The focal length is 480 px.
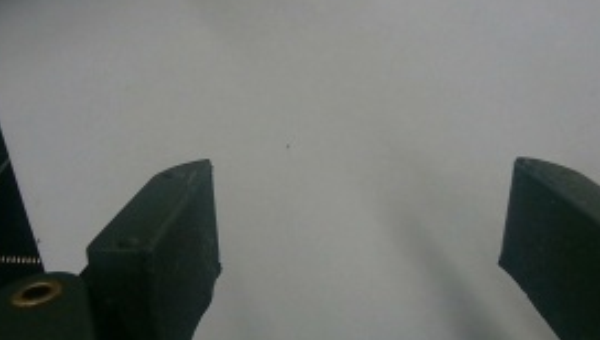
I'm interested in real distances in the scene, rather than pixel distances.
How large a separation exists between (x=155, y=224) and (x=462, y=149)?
121 millimetres

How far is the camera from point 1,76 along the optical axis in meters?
0.280

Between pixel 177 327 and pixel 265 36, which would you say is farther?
pixel 265 36

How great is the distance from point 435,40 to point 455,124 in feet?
0.133

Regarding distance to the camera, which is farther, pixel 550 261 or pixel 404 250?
pixel 404 250

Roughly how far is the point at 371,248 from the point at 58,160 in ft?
0.522

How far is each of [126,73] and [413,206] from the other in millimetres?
160

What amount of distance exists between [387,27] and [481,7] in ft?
0.126

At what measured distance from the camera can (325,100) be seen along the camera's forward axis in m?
0.196

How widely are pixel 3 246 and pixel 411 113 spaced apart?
20.7cm

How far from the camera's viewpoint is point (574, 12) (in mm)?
177

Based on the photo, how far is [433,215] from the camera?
0.522 ft

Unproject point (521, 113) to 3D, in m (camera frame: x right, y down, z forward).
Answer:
(0.078, -0.020, 0.165)

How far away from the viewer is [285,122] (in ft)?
0.650

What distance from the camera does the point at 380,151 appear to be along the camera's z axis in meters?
0.177

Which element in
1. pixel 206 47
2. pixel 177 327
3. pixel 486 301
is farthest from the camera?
pixel 206 47

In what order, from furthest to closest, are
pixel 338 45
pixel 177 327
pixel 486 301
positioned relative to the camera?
1. pixel 338 45
2. pixel 486 301
3. pixel 177 327

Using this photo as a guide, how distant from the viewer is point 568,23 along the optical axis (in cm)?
17.6

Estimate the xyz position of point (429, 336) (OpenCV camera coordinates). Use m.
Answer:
(0.040, 0.051, 0.142)

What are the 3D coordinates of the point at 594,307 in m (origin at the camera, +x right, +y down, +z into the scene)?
(0.048, 0.023, 0.074)

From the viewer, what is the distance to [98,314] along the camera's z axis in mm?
71

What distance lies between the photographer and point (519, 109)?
166 millimetres

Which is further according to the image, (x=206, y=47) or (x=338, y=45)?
(x=206, y=47)
